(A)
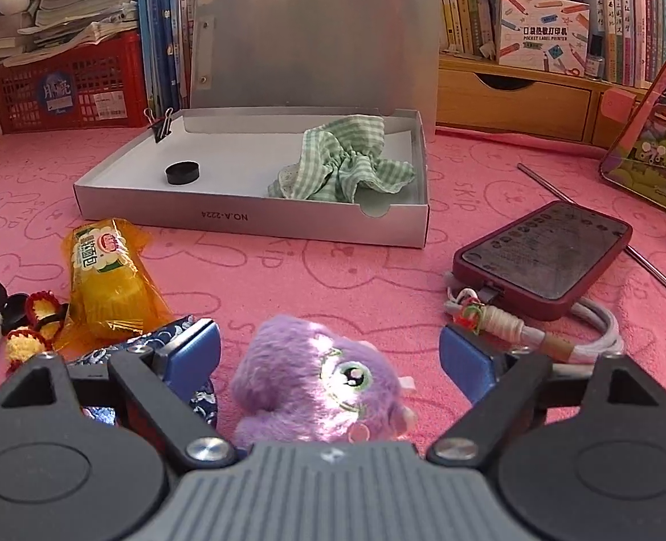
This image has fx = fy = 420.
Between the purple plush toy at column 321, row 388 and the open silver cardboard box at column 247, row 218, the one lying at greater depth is the open silver cardboard box.
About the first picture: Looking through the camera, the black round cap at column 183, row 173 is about 38.5 cm away.
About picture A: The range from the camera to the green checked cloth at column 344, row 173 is 32.3 cm.
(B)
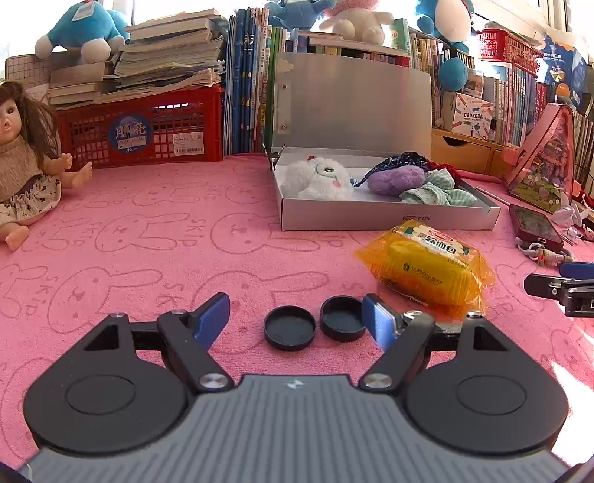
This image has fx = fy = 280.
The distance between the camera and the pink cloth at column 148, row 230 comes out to 26.5 cm.
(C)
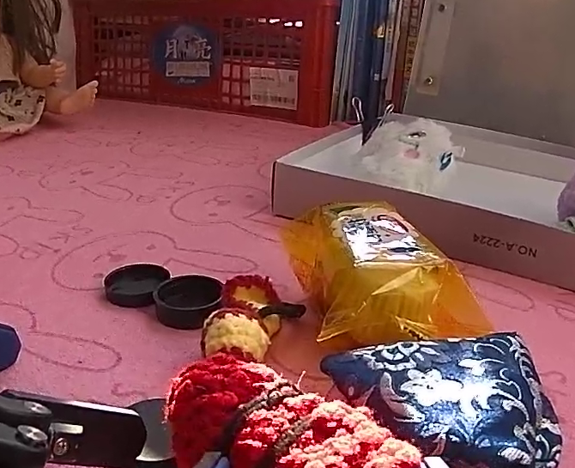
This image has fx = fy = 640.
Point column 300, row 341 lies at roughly 27.4 cm from the camera.
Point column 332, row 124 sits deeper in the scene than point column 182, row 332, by 39.8 cm.
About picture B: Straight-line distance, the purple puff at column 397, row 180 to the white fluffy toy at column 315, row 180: 12.0 cm.
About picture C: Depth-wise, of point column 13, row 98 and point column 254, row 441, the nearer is point column 254, row 441.
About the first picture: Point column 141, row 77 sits 52.1 cm from the camera.
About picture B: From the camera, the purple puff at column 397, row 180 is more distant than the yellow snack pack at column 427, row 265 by 16.0 cm.
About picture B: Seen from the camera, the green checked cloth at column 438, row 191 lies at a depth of 30.6 cm.
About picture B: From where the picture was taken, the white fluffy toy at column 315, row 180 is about 29.3 cm away.
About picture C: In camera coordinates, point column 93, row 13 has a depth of 79.2 cm.
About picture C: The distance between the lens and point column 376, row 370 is 19.6 cm.
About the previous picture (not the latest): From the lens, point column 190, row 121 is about 44.9 cm away.
